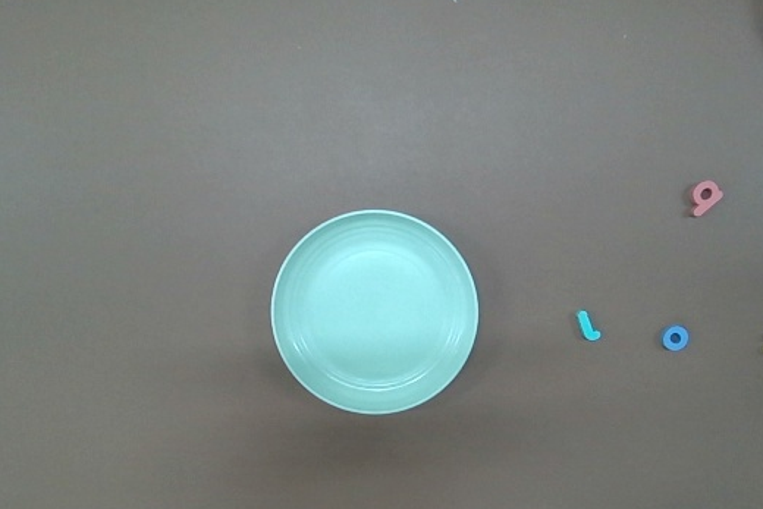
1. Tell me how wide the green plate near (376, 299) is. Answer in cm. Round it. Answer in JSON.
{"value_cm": 20}
